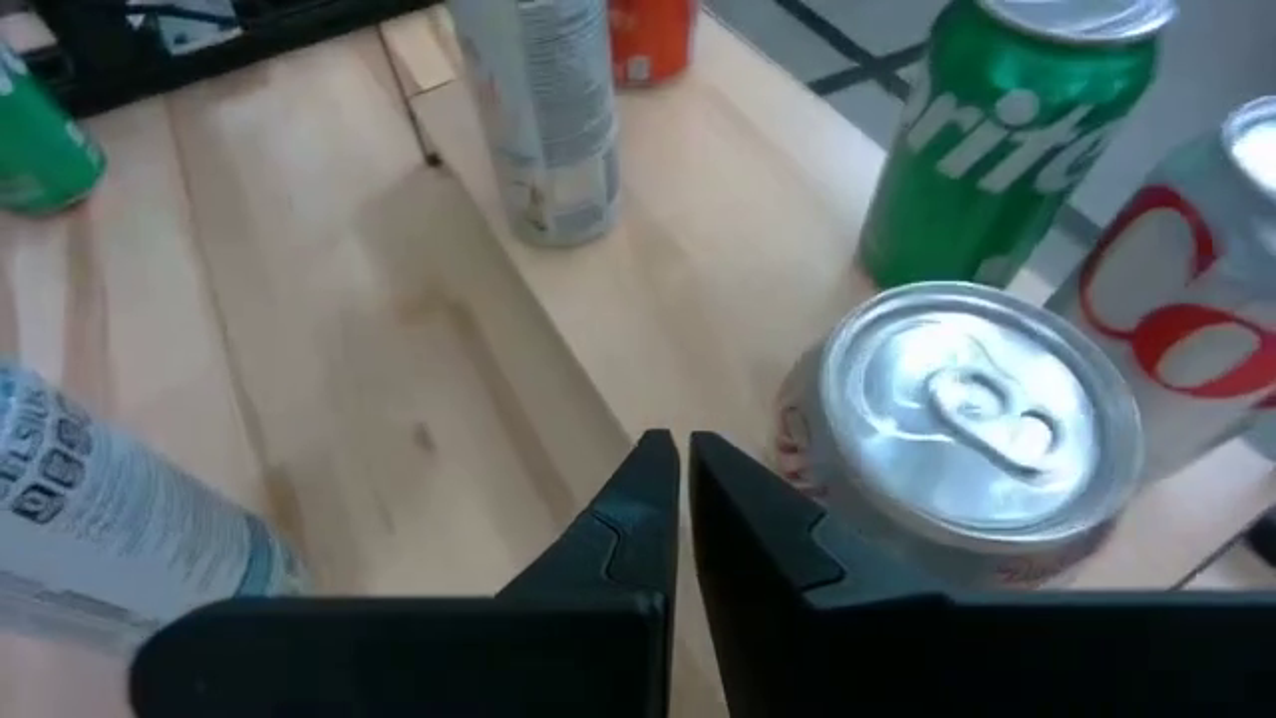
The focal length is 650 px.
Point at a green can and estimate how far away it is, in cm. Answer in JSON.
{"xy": [1039, 68], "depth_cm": 18.3}
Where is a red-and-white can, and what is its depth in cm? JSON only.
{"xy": [1167, 296], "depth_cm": 16.1}
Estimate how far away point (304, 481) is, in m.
0.30
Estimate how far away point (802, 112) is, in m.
0.36
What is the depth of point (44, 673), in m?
0.26
